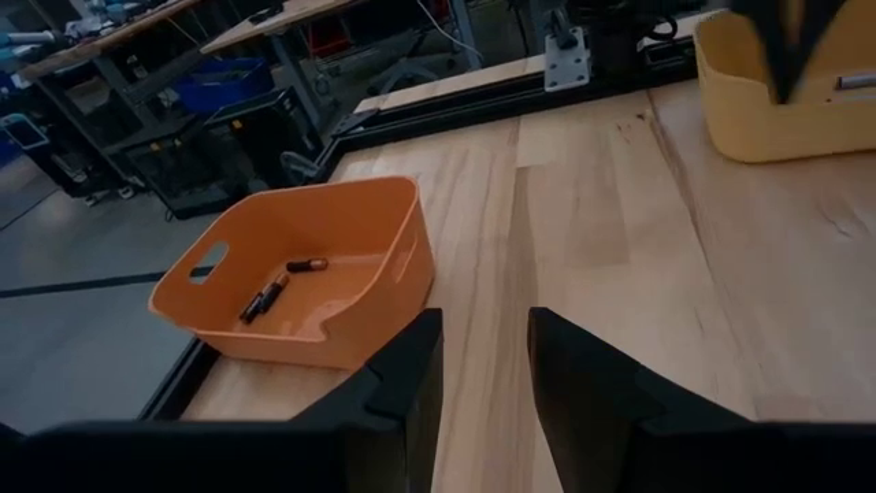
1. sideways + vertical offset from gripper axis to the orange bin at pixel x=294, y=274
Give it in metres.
0.154 m left, then 0.114 m down
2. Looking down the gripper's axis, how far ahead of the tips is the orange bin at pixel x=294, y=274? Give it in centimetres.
30.1 cm
